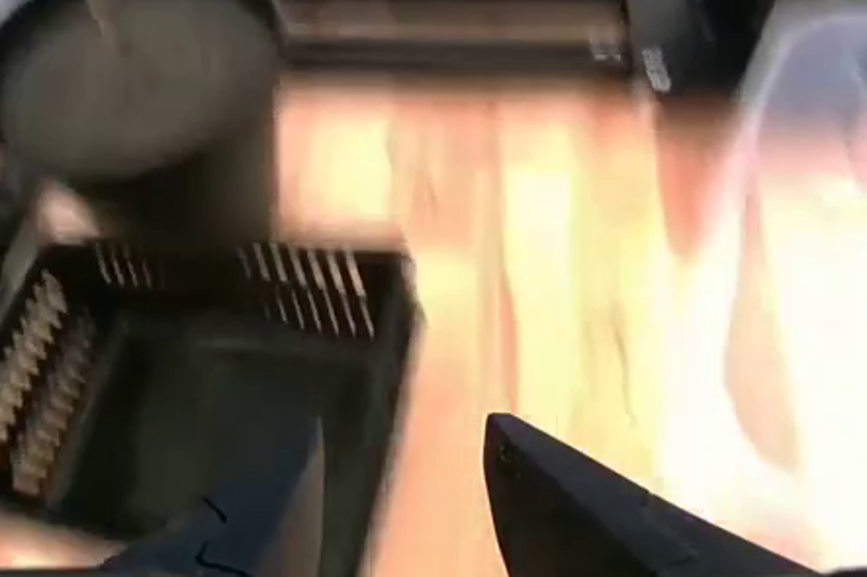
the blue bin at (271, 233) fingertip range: not visible
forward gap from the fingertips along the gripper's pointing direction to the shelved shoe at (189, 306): not found
